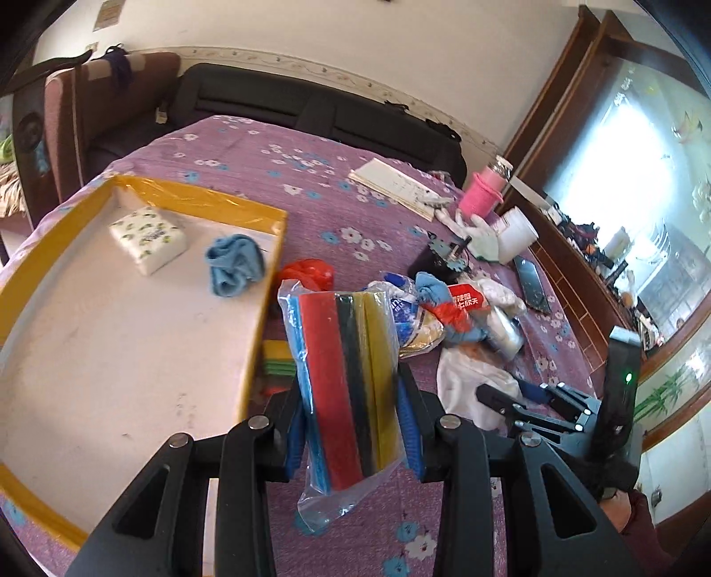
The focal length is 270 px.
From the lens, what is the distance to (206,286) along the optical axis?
21.8 centimetres

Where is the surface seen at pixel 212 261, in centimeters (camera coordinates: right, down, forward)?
(-11.2, -2.9, 19.4)

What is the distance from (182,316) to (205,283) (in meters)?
0.041

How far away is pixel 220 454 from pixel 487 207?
70.5cm

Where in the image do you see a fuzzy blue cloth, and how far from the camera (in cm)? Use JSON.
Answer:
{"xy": [233, 263], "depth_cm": 20.7}

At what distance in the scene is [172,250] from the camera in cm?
21.0

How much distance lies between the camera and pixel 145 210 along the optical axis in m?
0.209

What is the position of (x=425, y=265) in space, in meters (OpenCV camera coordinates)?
(0.088, -0.041, 0.330)

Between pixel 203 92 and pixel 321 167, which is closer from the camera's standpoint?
pixel 321 167

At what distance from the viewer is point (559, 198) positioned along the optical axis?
1.216 meters

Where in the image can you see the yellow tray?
(262,284)

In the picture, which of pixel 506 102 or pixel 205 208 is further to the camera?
pixel 506 102

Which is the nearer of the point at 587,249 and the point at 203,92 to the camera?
the point at 587,249

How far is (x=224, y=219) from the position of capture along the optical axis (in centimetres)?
26.8

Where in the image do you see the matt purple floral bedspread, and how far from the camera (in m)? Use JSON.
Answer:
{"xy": [276, 168], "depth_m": 0.428}

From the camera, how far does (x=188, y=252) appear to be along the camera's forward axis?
23.2 cm

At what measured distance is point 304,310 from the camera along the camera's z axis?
3.61 inches

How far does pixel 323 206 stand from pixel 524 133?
5.572 feet

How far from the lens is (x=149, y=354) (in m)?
0.156

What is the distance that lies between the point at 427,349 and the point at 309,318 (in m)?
0.172
